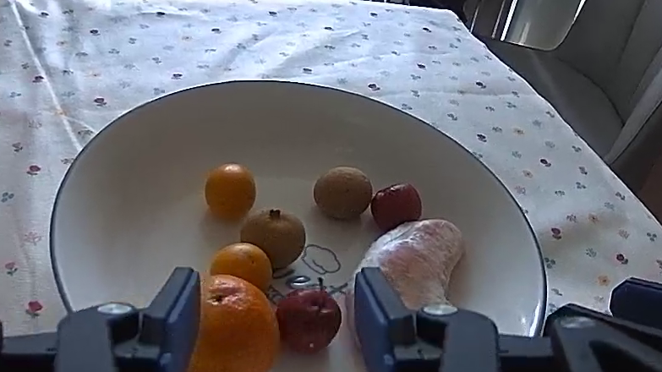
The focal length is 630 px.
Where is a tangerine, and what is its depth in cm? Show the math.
Position in the image: (227, 188)
Edge pixels: (229, 163), (229, 219)
Span in pixels = 219 − 163 = 56 px
True span ≈ 2.6 cm
Depth = focal length × true span / span in pixels = 630 × 2.6 / 56 = 29.2 cm
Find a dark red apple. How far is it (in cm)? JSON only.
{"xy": [308, 314], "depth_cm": 23.5}
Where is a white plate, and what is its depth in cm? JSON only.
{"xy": [128, 219], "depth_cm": 26.9}
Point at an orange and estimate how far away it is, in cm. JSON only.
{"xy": [237, 334], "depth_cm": 20.7}
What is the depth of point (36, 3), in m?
0.451
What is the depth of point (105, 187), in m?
0.266
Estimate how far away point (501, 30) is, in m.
1.328
